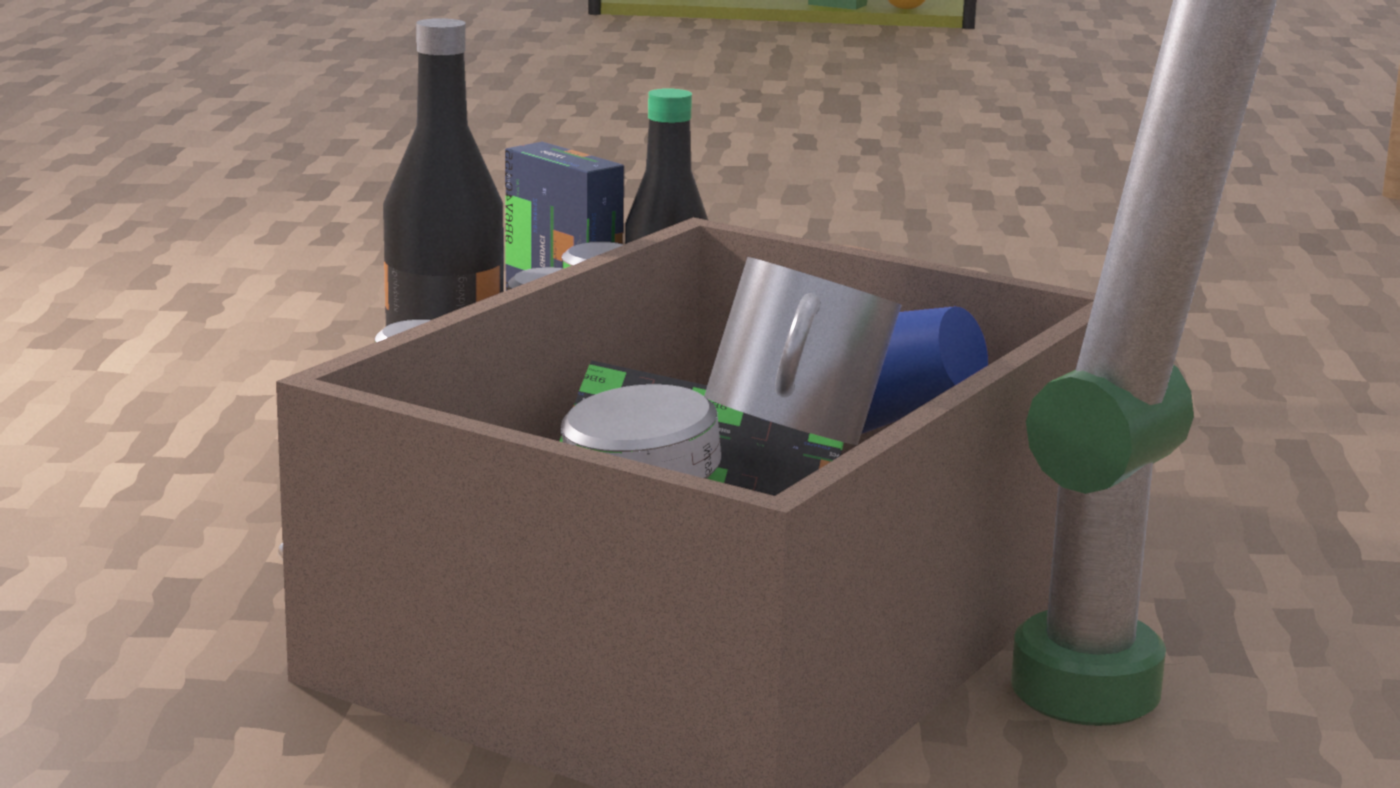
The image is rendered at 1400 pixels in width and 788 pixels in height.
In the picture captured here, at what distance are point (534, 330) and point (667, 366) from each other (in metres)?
0.16

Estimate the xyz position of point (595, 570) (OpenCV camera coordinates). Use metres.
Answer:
(-0.050, 0.084, 1.062)

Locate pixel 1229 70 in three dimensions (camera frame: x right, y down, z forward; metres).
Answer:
(0.248, -0.151, 1.048)

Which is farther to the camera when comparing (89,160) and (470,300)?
(89,160)

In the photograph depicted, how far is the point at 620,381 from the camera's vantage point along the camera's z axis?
4.315 ft

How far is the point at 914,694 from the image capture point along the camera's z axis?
1.16 meters

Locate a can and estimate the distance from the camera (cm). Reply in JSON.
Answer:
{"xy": [649, 427], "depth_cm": 119.2}

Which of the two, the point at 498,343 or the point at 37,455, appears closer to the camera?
the point at 498,343

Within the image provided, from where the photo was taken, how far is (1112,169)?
2.34 m

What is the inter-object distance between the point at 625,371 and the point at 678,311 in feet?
0.42

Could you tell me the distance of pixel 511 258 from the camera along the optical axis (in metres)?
1.63

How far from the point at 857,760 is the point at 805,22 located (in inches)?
83.21

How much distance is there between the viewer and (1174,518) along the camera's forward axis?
1444 millimetres

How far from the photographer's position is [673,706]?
1.06 m

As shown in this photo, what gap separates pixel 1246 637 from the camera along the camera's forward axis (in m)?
1.28

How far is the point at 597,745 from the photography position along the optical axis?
109.2 cm

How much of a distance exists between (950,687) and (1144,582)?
20.3cm

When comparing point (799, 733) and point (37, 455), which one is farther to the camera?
point (37, 455)
